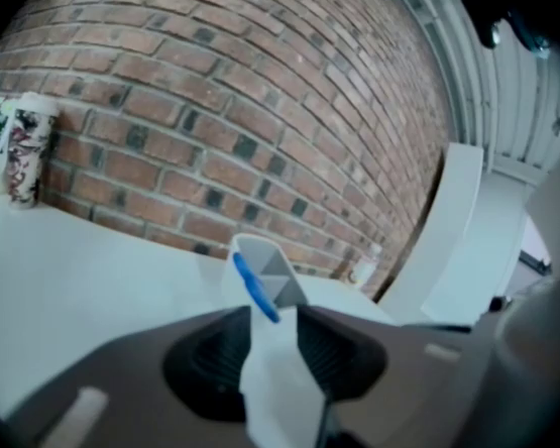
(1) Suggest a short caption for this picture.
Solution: Gripper at work beside a brick wall
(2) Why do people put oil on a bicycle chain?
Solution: Oil reduces friction and helps protect the chain from wear and rust.
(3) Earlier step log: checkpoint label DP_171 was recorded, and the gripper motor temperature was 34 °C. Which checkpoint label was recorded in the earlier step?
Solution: The recorded checkpoint label was DP_171.
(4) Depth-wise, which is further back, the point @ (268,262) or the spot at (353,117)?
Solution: the spot at (353,117)
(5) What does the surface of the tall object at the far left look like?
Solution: It is whitish with a dark, swirling decorative pattern.
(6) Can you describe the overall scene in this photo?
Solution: A gripper with dark fingers reaches over a white surface beside a brick wall, with a pale open container and a blue item near the fingertips. A patterned cup-like object stands on the left, and a small bottle-like object sits near the wall on the right. The wide-angle view curves the lines of the wall, and pale ribbed panels show at the upper right.
